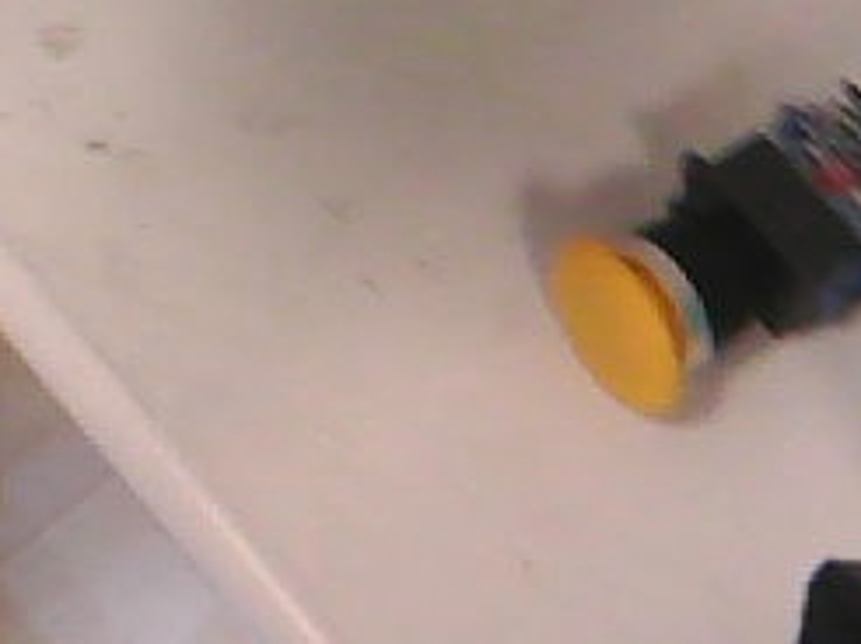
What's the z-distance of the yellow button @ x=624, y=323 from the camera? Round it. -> About 35cm.
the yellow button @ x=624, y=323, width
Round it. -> Around 4cm, I'd say.
